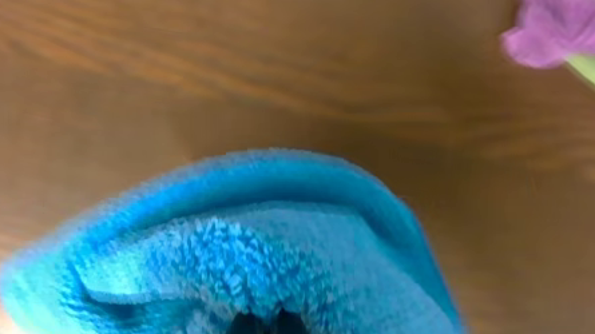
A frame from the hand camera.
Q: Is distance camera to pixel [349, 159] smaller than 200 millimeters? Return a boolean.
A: false
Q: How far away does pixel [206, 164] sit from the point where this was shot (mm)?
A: 393 millimeters
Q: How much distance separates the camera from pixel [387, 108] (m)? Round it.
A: 0.44 meters
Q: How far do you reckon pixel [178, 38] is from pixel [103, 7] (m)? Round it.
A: 0.08 meters
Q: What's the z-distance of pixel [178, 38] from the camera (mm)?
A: 411 millimeters
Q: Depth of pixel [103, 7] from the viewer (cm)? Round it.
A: 40 centimeters
